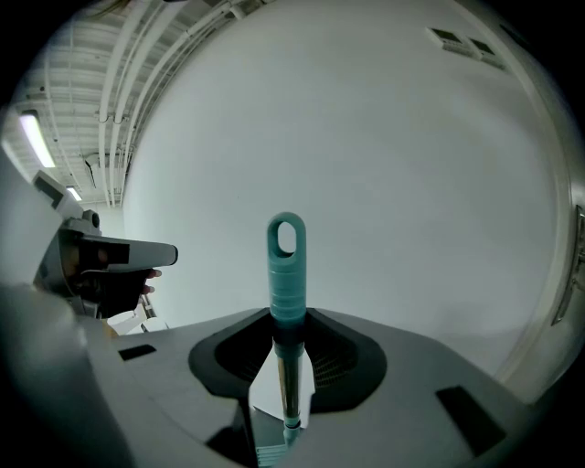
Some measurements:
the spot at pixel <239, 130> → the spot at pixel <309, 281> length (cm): 36.0
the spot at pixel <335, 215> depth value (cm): 20.3
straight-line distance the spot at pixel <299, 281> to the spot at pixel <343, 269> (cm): 14.8
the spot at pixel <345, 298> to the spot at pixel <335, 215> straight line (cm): 13.7
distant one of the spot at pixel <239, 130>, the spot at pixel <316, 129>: spot at pixel <239, 130>
